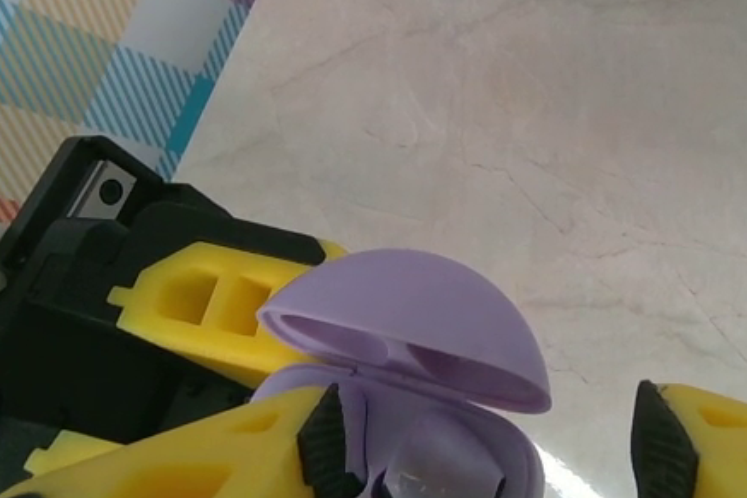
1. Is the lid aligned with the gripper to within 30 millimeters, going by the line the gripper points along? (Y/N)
Y
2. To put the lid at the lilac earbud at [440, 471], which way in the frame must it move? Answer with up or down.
down
